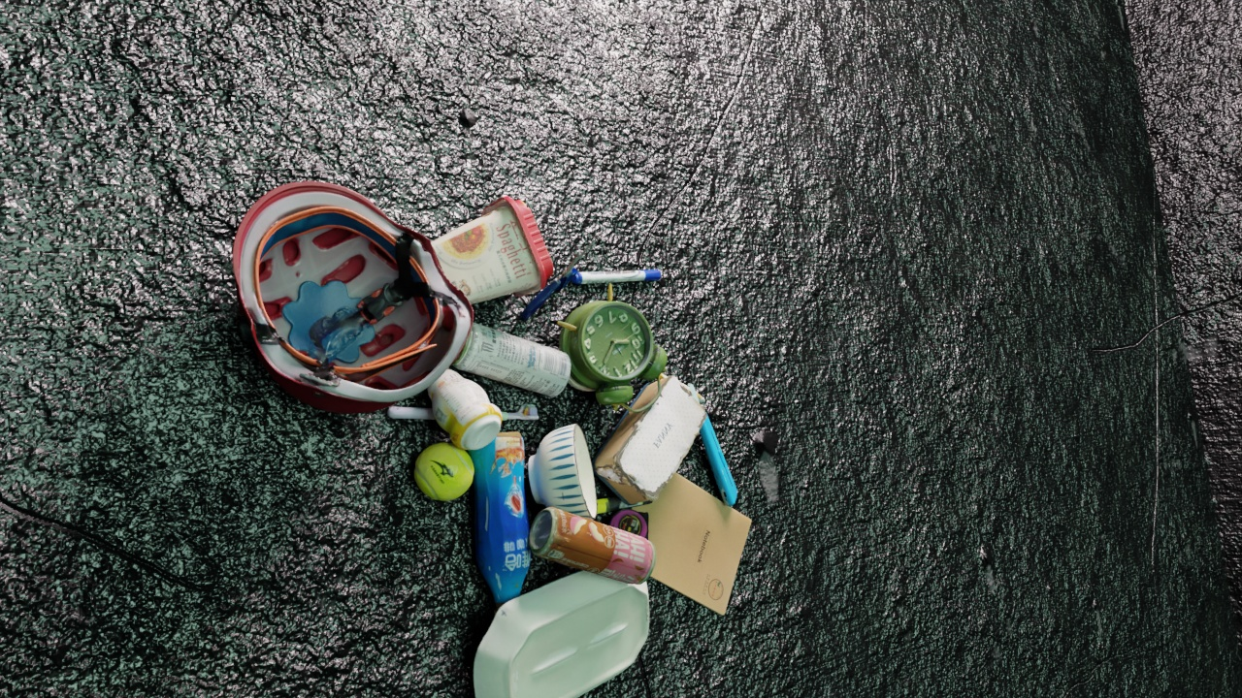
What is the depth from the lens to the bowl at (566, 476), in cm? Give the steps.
Edge pixels: (574, 423), (574, 514)
Actual size across the view ≈ 10.9 cm
Size in pixels = 514 - 423 = 91 px
Focal length ≈ 890 px
Distance = focal length * actual size / size in pixels = 890 * 10.9 / 91 = 106.6 cm
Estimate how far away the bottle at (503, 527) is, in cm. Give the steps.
Edge pixels: (497, 434), (507, 601)
Actual size across the view ≈ 19.3 cm
Size in pixels = sqrt((507 - 497)^2 + (601 - 434)^2) = 167 px
Distance = focal length * actual size / size in pixels = 890 * 19.3 / 167 = 102.9 cm
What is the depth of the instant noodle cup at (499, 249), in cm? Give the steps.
Edge pixels: (445, 276), (535, 219)
Actual size across the view ≈ 12.4 cm
Size in pixels = sqrt((535 - 445)^2 + (276 - 219)^2) = 107 px
Distance = focal length * actual size / size in pixels = 890 * 12.4 / 107 = 103.1 cm
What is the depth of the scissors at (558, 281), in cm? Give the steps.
Edge pixels: (586, 249), (520, 320)
Actual size across the view ≈ 11.8 cm
Size in pixels = sqrt((586 - 520)^2 + (320 - 249)^2) = 97 px
Distance = focal length * actual size / size in pixels = 890 * 11.8 / 97 = 108.3 cm
